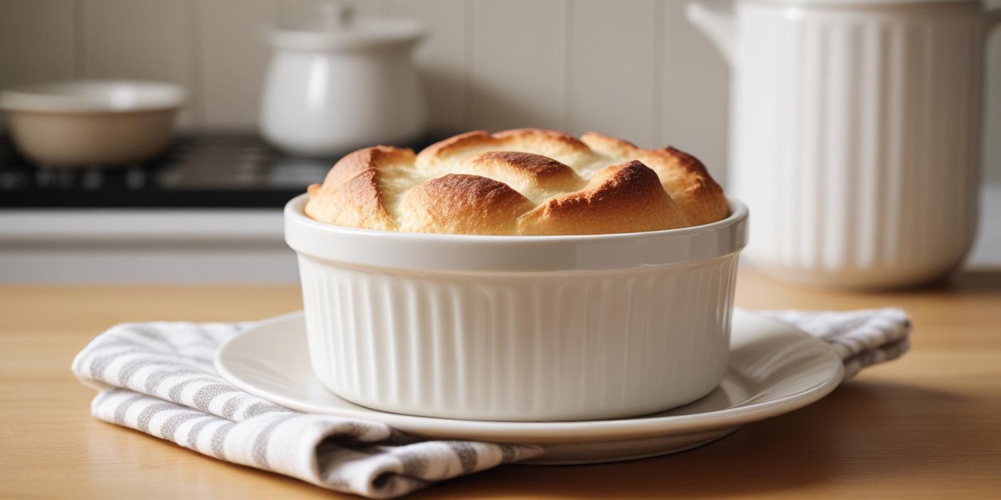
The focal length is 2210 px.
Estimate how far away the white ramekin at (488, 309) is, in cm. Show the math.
Edge pixels: (301, 300), (732, 309)
True size ≈ 18.6 cm
Size in the image = √((732 − 301)² + (309 − 300)²) = 431 px
Depth = focal length × true size / size in the image = 2210 × 18.6 / 431 = 95.4 cm
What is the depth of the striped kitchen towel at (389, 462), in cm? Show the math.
Edge pixels: (73, 373), (900, 357)
True size ≈ 36.4 cm
Size in the image = √((900 − 73)² + (373 − 357)²) = 827 px
Depth = focal length × true size / size in the image = 2210 × 36.4 / 827 = 97.3 cm
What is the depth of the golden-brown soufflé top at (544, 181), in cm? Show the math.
Edge pixels: (307, 200), (728, 200)
True size ≈ 18.6 cm
Size in the image = 728 − 307 = 421 px
Depth = focal length × true size / size in the image = 2210 × 18.6 / 421 = 97.6 cm
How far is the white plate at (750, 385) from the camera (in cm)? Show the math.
Edge pixels: (230, 381), (847, 377)
True size ≈ 27.6 cm
Size in the image = √((847 − 230)² + (381 − 377)²) = 617 px
Depth = focal length × true size / size in the image = 2210 × 27.6 / 617 = 98.9 cm
